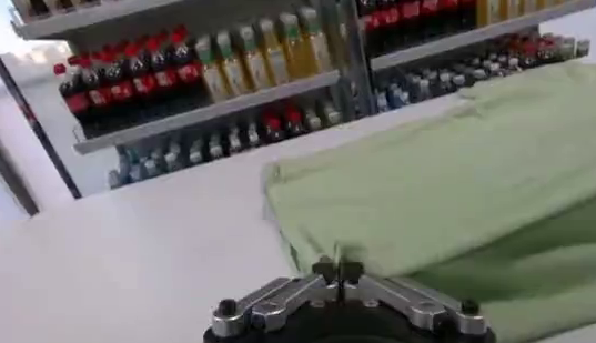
distance from camera to the surface at (491, 168)?
About 14.0 inches.
please estimate depth for the surface at (574, 311)
About 8.2 inches.
What's the camera depth reading for the surface at (434, 18)?
About 48.7 inches.
Which object lies further away from the lens, the surface at (552, 162) or the surface at (44, 107)?
The surface at (44, 107).
Has the surface at (583, 195) got more than 23 inches of space between it and the camera?
No.
is the surface at (384, 27) further away than 60 inches from cam
No.
Please compute the straight-line distance between the surface at (434, 18) and the surface at (552, 162).
About 41.8 inches.
